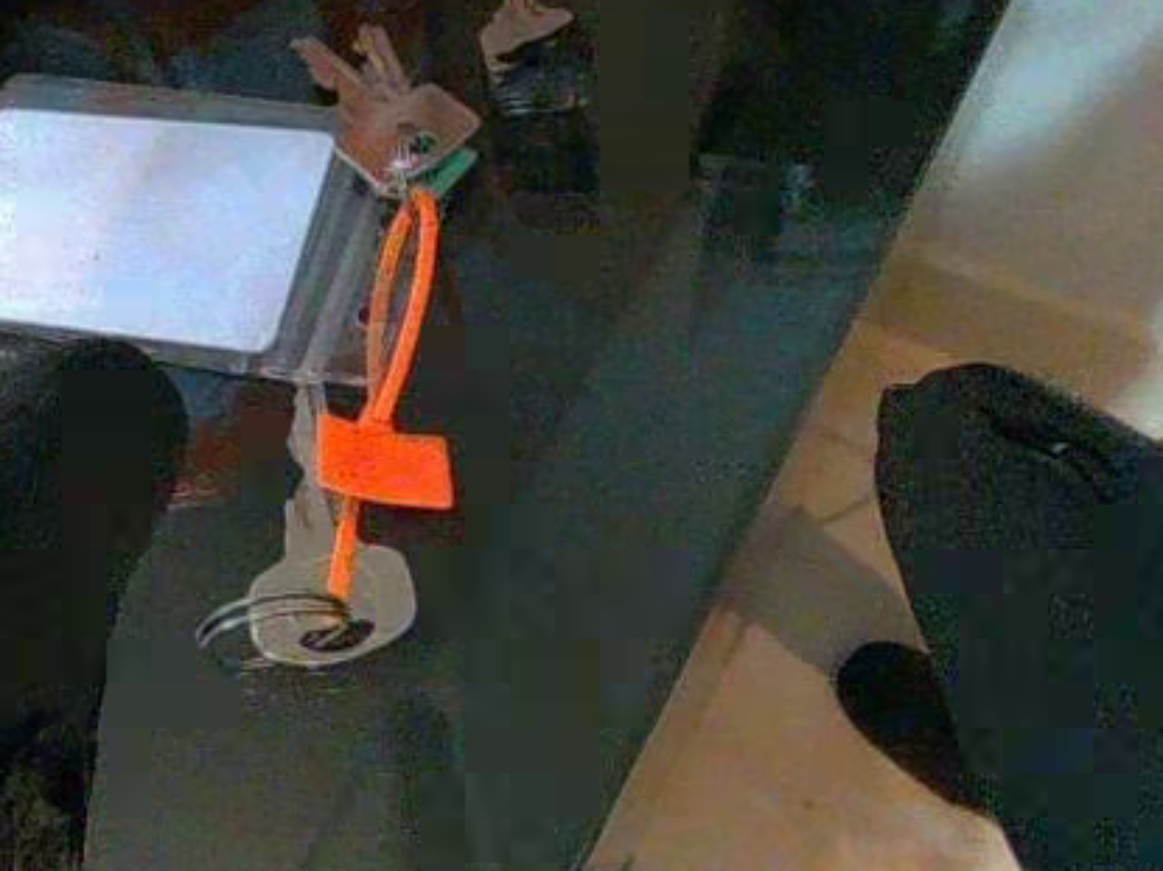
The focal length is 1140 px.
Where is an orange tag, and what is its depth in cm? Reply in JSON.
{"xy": [368, 463], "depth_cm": 19.4}
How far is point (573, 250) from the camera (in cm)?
22.2
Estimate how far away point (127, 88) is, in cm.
25.5
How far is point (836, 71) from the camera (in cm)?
23.3
